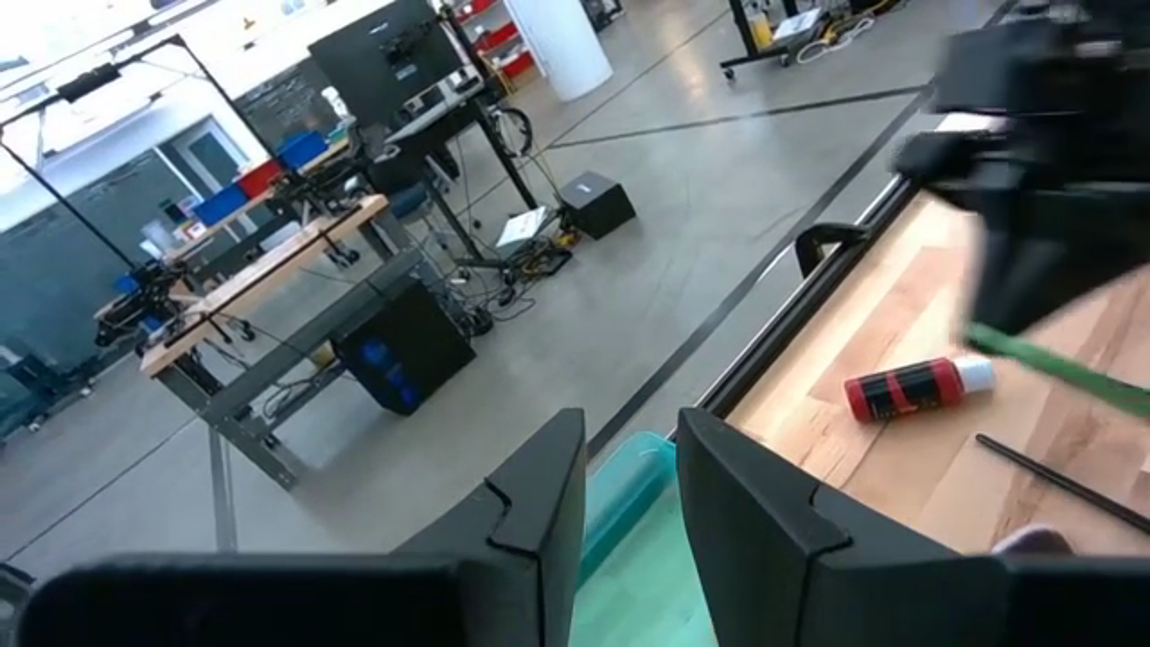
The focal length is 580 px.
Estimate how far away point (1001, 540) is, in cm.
34.6
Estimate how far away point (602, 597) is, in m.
0.45
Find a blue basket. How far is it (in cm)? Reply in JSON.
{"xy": [225, 203], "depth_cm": 457.4}
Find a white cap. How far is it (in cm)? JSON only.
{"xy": [976, 369], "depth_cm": 41.6}
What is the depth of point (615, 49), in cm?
643.3
